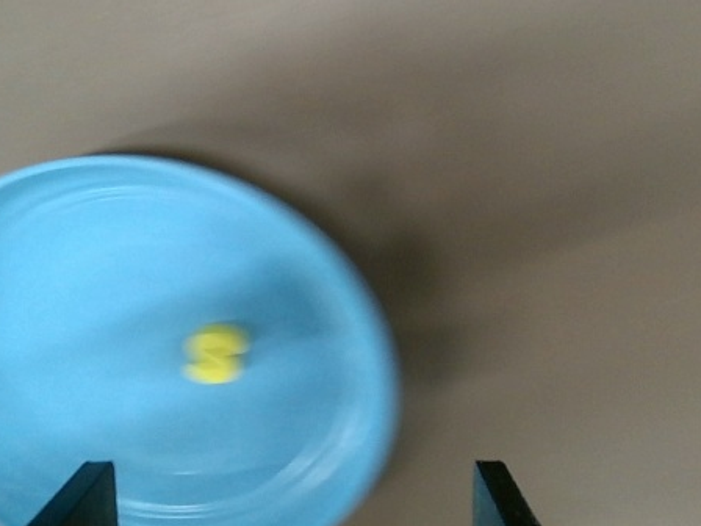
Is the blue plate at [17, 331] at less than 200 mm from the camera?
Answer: no
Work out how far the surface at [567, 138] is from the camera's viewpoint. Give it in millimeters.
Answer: 223 mm
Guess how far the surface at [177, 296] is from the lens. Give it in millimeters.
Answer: 242 mm
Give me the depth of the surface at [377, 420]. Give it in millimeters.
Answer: 246 mm
